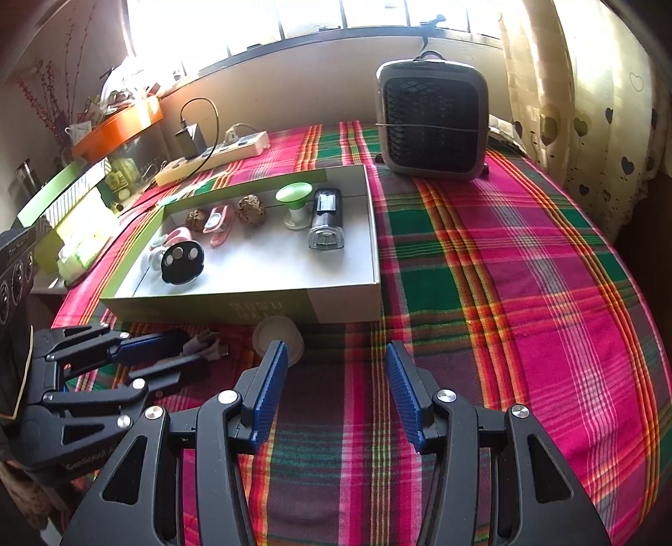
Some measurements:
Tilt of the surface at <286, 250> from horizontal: 1°
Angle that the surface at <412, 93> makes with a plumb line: 5°
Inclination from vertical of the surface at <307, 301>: 1°
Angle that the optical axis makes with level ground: 47°
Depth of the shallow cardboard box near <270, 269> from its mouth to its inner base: 1.4 inches
